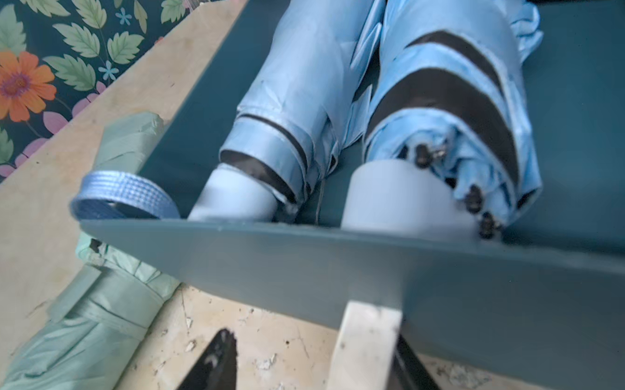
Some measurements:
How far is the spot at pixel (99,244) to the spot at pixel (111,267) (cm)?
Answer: Approx. 2.2 cm
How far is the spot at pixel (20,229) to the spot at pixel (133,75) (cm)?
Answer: Approx. 30.0 cm
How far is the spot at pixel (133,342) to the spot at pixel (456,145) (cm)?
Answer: Approx. 20.9 cm
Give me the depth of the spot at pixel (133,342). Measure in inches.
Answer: Approx. 7.7 in
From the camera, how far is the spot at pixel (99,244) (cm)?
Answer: Approx. 20.4 cm
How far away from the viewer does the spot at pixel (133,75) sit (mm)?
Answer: Approx. 525 mm
